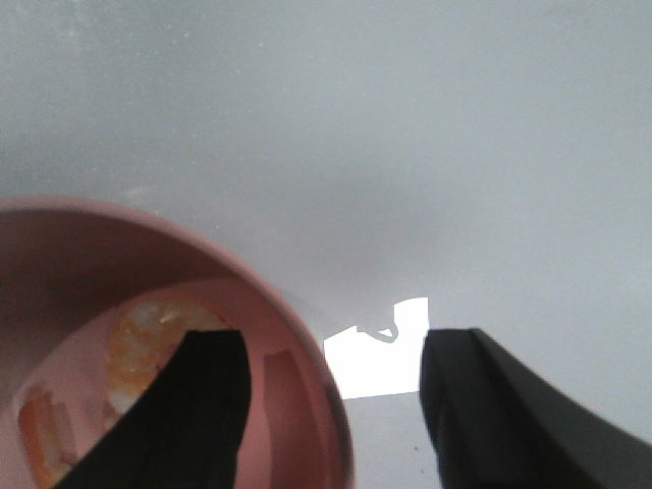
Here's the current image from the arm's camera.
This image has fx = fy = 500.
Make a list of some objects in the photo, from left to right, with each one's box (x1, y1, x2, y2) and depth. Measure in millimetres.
pink bowl: [0, 197, 354, 489], 131 mm
shrimp: [105, 298, 229, 429], 148 mm
white paper piece: [324, 297, 429, 399], 170 mm

